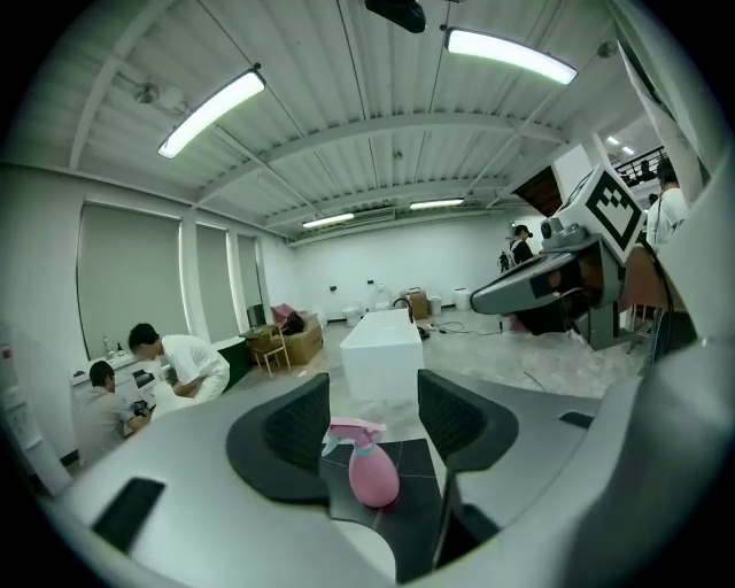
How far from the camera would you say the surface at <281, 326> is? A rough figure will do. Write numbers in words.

two hundred sixty-two centimetres

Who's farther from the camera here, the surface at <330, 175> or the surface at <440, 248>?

the surface at <440, 248>

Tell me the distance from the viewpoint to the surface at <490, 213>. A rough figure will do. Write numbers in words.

three hundred eighty-six centimetres

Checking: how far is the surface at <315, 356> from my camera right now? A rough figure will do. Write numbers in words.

two hundred sixty-seven centimetres

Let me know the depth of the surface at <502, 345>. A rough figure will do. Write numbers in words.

two hundred one centimetres

